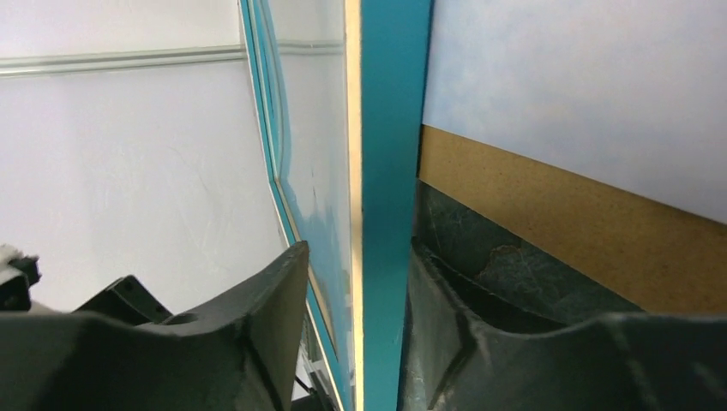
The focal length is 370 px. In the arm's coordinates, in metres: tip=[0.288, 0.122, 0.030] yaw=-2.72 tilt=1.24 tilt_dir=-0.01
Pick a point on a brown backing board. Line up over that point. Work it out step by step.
Brown backing board: at (642, 246)
Going straight down, the gripper lands at: (400, 239)
Offset right in the image: about 0.086 m
Offset up in the image: about 0.051 m
Image right, in the arm's axes = (cos(yaw), sin(yaw)) = (cos(-2.72), sin(-2.72)) = (-0.912, -0.409)
Image up, in the arm's axes = (-sin(yaw), cos(yaw)) = (0.409, -0.912)
Move = offset right * image right + offset up * image up = 0.086 * (-0.912, -0.409) + 0.051 * (0.409, -0.912) = (-0.058, -0.082) m
New position = tip + move = (0.288, 0.122) + (-0.058, -0.082) = (0.230, 0.040) m
Distance to move = sqrt((-0.058)^2 + (-0.082)^2) = 0.100 m
Already lined up (within 0.02 m)? 0.100 >= 0.02, so no
